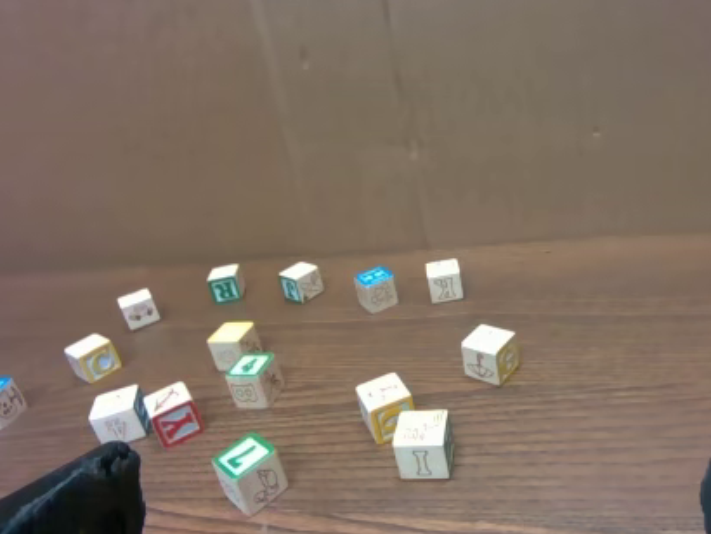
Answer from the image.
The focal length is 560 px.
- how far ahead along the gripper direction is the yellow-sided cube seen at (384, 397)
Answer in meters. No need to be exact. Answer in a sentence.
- Only counting the approach direction, the yellow-sided cube seen at (384, 397) is forward of the fingertip plane by 0.23 meters.
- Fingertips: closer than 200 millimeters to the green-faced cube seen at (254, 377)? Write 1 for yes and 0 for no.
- 0
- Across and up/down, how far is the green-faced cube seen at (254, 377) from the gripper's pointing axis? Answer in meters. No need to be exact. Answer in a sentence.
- Aligning the claw with the green-faced cube seen at (254, 377) in the tool frame takes 0.14 meters left and 0.18 meters down.
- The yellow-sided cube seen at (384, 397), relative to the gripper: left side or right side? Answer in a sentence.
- The side of the gripper that the yellow-sided cube seen at (384, 397) is on is the left.
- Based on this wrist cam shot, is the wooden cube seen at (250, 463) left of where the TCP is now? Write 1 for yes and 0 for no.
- 1
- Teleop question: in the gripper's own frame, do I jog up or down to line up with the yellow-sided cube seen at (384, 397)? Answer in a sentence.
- For pointing at the yellow-sided cube seen at (384, 397), the required vertical shift in the gripper's frame is down.
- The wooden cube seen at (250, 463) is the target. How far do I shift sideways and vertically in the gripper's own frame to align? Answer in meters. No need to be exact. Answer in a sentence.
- The sideways and vertical offset from the gripper's axis to the wooden cube seen at (250, 463) is 0.11 meters left and 0.17 meters down.
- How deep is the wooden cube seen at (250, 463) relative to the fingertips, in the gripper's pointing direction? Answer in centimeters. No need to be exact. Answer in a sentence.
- The forward distance from the fingertips along the gripper's pointing direction to the wooden cube seen at (250, 463) is 18 centimeters.
